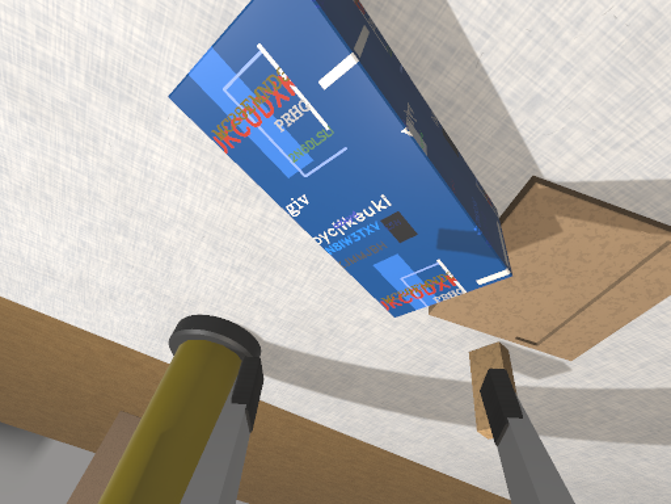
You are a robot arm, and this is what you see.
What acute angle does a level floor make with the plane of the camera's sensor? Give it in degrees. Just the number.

44

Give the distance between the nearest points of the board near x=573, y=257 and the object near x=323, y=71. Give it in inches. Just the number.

0.2

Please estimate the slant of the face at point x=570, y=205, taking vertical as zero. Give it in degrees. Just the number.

89

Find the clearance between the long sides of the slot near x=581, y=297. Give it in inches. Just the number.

0.8

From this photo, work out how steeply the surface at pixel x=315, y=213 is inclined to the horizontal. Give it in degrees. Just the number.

0

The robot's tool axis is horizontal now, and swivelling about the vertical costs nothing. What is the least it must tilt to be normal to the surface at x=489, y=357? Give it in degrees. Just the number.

0

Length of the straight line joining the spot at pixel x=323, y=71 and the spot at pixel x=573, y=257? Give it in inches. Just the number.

7.7

